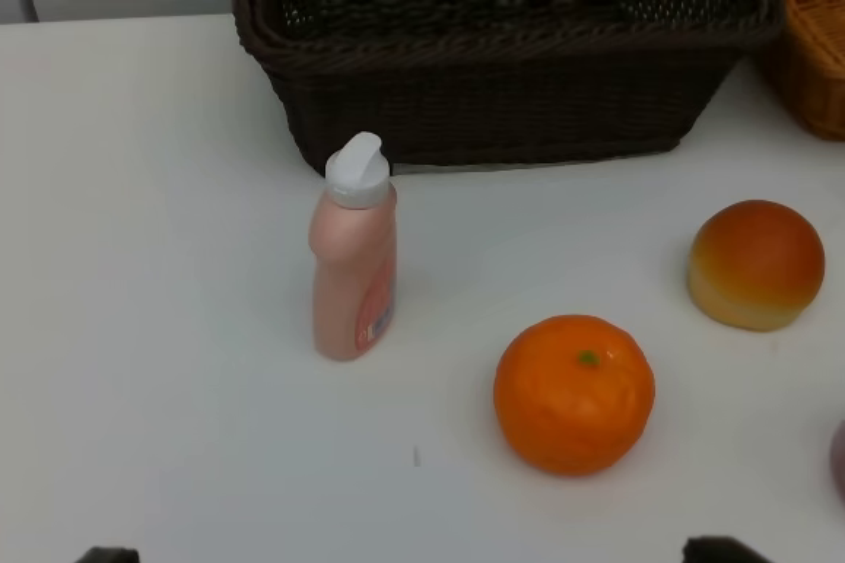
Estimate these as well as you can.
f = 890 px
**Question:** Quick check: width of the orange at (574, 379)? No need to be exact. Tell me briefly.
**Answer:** The physical width of the orange at (574, 379) comes out to 0.07 m.

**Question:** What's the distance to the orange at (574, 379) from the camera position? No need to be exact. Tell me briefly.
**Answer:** In camera coordinates, the orange at (574, 379) has a depth of 0.39 m.

